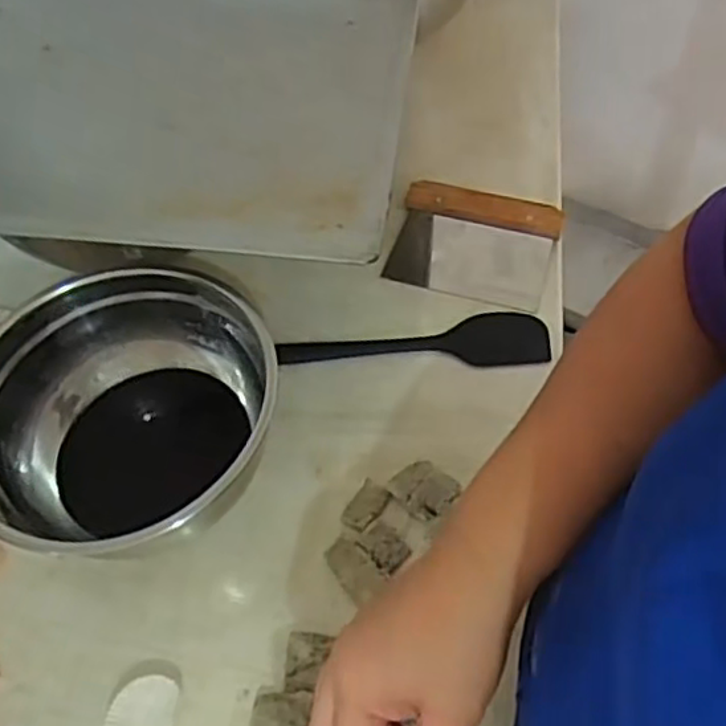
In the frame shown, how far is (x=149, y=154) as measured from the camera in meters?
0.624

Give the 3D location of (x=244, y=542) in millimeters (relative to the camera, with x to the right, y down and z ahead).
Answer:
(-88, 136, 642)

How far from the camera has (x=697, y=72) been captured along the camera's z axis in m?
1.168

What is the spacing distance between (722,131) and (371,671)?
1208mm

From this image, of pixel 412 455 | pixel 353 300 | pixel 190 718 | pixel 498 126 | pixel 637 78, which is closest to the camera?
pixel 190 718

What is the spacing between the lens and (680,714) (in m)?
0.233

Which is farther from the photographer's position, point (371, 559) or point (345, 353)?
point (345, 353)

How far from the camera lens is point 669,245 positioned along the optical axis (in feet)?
1.286

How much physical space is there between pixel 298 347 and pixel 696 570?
1.591ft

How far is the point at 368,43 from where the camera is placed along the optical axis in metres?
0.701

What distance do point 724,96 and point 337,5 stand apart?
778 mm

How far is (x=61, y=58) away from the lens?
26.70 inches

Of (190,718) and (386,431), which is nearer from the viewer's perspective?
(190,718)

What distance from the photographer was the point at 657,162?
1344 millimetres

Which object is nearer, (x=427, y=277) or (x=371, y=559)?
(x=371, y=559)

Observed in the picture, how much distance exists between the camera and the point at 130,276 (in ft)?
2.013

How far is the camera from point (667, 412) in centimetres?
38.3

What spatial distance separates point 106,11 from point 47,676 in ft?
1.731

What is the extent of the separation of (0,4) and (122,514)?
0.449 m

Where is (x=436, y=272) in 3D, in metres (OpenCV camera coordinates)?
(0.068, -0.084, 0.729)

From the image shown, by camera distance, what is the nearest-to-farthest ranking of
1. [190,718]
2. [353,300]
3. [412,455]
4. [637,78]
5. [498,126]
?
[190,718], [412,455], [353,300], [498,126], [637,78]

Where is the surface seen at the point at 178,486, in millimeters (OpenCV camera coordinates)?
(-153, 102, 708)

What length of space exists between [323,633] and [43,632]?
202 millimetres
